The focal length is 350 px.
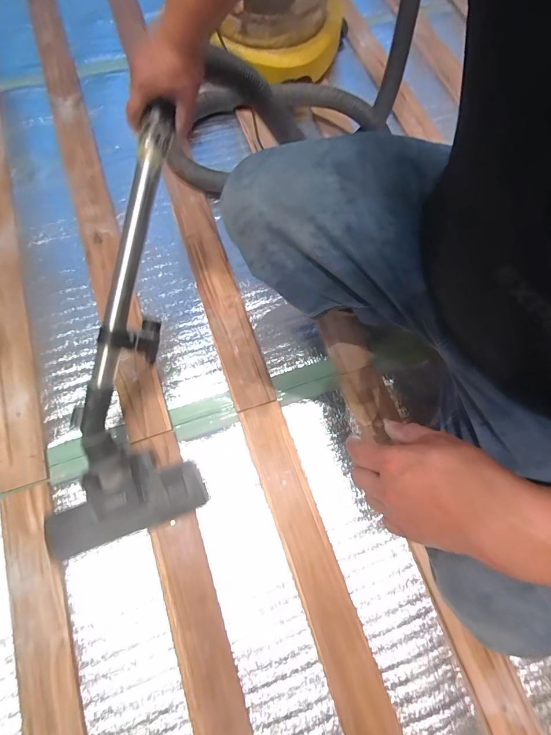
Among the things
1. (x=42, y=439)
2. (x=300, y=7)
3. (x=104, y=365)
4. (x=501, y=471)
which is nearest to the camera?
(x=501, y=471)

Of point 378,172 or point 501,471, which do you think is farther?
point 378,172

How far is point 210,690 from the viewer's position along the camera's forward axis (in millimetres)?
535

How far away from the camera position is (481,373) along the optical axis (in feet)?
1.13

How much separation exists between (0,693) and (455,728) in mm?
693

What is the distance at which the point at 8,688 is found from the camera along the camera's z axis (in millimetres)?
539

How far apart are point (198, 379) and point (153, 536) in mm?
286

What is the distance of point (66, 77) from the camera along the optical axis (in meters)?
0.94

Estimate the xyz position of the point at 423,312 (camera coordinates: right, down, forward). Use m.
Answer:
(0.168, -0.062, 0.400)

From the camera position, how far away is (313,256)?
15.96 inches

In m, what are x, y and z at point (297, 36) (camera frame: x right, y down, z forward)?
(0.057, -0.844, 0.899)

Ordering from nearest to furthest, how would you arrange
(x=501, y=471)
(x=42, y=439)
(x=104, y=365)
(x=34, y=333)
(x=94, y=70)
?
(x=501, y=471) < (x=104, y=365) < (x=42, y=439) < (x=34, y=333) < (x=94, y=70)

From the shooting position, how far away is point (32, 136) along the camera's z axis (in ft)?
2.93

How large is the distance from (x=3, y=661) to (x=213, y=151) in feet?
3.62

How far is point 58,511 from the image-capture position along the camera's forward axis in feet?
1.99

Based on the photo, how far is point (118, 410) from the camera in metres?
0.66

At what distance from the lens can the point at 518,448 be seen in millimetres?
315

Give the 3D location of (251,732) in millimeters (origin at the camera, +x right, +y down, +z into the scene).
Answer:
(-36, 547, 528)

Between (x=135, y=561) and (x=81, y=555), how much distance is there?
8.7 cm

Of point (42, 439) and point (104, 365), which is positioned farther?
point (42, 439)

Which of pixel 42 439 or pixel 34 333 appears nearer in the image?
pixel 42 439

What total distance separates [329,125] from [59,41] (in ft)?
2.61

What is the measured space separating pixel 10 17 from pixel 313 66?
2.915 ft
